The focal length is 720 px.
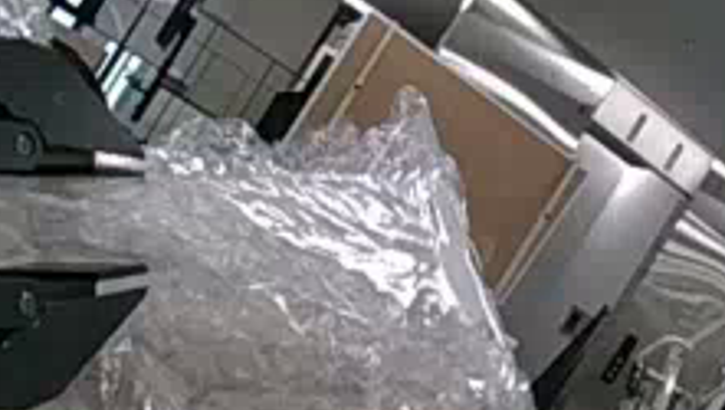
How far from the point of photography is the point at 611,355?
15.095 feet

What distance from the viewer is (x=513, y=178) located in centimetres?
382.1

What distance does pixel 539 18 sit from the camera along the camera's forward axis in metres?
4.348

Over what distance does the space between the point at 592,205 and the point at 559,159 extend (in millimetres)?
1000

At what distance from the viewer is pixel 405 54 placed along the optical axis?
3521 millimetres

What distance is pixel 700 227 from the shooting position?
4.768 metres

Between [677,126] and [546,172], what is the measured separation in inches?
50.95

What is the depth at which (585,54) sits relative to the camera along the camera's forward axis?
14.483 feet

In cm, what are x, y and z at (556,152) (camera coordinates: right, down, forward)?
(106.7, -28.8, 383.7)

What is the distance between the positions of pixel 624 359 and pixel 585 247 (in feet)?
2.604

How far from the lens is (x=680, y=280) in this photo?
15.453ft

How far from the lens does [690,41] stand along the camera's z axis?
12.855 feet

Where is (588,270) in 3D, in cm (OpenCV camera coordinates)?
(154.7, 44.8, 472.5)

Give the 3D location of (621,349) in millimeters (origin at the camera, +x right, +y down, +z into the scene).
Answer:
(1742, 970, 4614)

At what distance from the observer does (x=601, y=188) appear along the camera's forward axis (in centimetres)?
470.9
